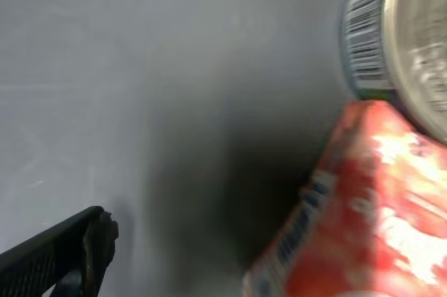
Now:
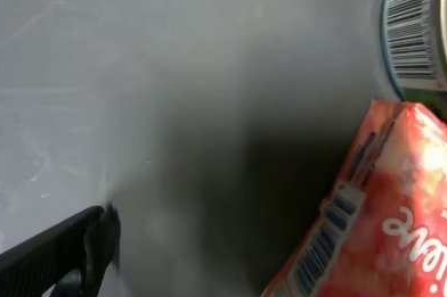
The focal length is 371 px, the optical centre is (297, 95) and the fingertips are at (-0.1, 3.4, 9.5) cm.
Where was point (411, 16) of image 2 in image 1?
[367, 25]
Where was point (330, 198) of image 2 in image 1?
[307, 185]
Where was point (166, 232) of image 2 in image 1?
[156, 226]
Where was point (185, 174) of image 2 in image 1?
[172, 171]
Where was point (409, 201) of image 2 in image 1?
[373, 183]
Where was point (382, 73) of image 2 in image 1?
[342, 75]
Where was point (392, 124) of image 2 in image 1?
[359, 120]
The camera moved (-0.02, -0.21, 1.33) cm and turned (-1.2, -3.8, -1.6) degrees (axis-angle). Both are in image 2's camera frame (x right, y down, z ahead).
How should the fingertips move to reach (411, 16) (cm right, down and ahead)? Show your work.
Match in image 1: (367, 25)
Lens distortion: small
With the camera's turn undone = (367, 25) rotated by (1.2, 3.8, 1.6) degrees = (395, 18)
Parallax in x = 395 − 411 = -16 px
Pixels from centre = 395 − 297 = 98 px
Depth = (focal length × move right − pixels from centre × move ahead) ÷ parallax = (371 × (-0.02) − 98 × 1.33) ÷ (-16) = (-7.42 − 130.34) ÷ (-16) = -137.76 ÷ (-16) = 8.6 cm
Right of the camera = (x − centre x) × depth ÷ focal length = (411 − 297) × 8.6 ÷ 371 = 2.6 cm
Down from the camera = (y − centre y) × depth ÷ focal length = (16 − 95) × 8.6 ÷ 371 = -1.8 cm
Offset = (right, down, depth) − fingertips = (2.6, -1.8, 8.6) − (-0.1, 3.4, 9.5) = (2.7, -5.2, -0.9) cm
Would closing now pinch that exact spot? no
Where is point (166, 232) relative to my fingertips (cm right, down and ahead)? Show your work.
Match in image 1: (156, 226)
Lens distortion: small
With the camera's turn undone = (156, 226) rotated by (1.2, 3.8, 1.6) degrees = (181, 211)
Parallax in y = 211 − 232 = -21 px
Pixels from centre = 211 − 95 = 116 px
Depth = (focal length × move down − pixels from centre × move ahead) ÷ parallax = (371 × (-0.21) − 116 × 1.33) ÷ (-21) = (-77.91 − 154.28) ÷ (-21) = -232.19 ÷ (-21) = 11.1 cm
Right of the camera = (x − centre x) × depth ÷ focal length = (166 − 297) × 11.1 ÷ 371 = -3.9 cm
Down from the camera = (y − centre y) × depth ÷ focal length = (232 − 95) × 11.1 ÷ 371 = 4.1 cm
Offset = (right, down, depth) − fingertips = (-3.9, 4.1, 11.1) − (-0.1, 3.4, 9.5) = (-3.8, 0.7, 1.6) cm
Would closing now pinch that exact spot? maybe
